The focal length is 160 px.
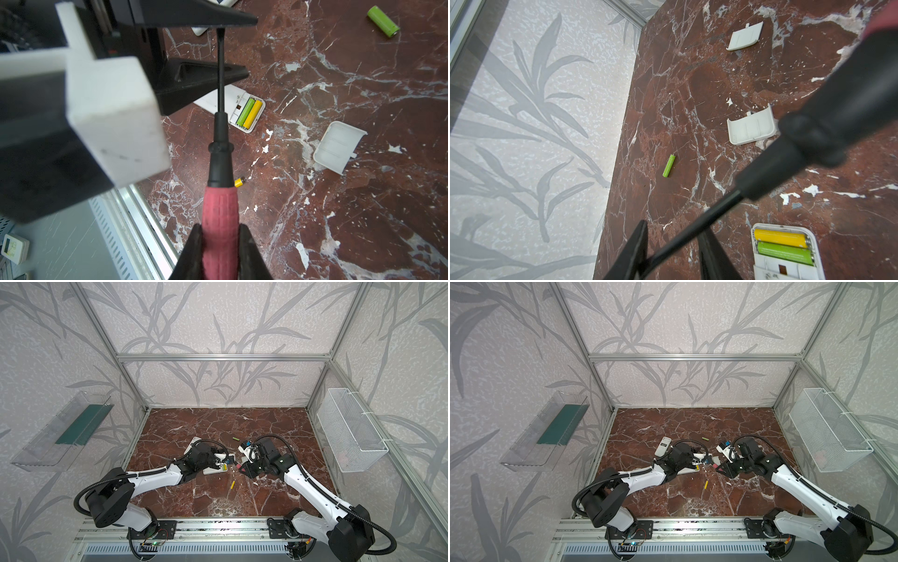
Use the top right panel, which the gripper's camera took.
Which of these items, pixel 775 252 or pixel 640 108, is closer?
pixel 775 252

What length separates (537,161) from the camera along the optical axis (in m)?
0.42

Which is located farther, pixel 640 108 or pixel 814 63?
pixel 640 108

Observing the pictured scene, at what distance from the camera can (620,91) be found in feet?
1.92

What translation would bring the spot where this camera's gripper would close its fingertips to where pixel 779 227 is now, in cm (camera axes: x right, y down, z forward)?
(10.8, 3.2, 6.5)

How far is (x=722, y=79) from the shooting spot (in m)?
0.26

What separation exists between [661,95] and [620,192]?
10.67 inches

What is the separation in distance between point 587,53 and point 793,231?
64.7 centimetres

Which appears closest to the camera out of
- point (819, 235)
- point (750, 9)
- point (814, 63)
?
point (819, 235)

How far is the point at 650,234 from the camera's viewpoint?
0.997 ft

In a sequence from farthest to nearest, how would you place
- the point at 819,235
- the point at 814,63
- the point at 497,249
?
the point at 497,249 > the point at 814,63 > the point at 819,235

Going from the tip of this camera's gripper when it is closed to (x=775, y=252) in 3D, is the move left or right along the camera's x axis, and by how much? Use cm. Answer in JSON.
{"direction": "right", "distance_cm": 9.8}

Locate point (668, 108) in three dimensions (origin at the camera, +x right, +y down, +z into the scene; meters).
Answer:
(-0.011, -0.066, 0.360)

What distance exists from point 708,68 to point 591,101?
405 millimetres

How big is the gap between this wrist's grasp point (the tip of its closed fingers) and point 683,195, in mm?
178

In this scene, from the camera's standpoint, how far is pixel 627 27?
0.62 m

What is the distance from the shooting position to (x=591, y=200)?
493 mm

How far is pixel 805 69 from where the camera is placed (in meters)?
0.18

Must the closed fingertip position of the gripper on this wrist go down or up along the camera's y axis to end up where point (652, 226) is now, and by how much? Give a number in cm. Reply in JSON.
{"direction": "down", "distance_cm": 10.8}

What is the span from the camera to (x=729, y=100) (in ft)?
0.79

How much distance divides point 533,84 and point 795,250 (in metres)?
0.61

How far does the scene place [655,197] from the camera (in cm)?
32.0

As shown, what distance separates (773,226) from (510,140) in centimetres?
56.3

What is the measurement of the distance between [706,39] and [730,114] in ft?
0.57

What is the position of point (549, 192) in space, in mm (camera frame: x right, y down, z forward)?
(-339, 136, 431)

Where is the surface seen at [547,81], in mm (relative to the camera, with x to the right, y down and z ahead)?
(-358, -155, 447)

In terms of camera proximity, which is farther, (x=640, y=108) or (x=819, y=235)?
(x=640, y=108)
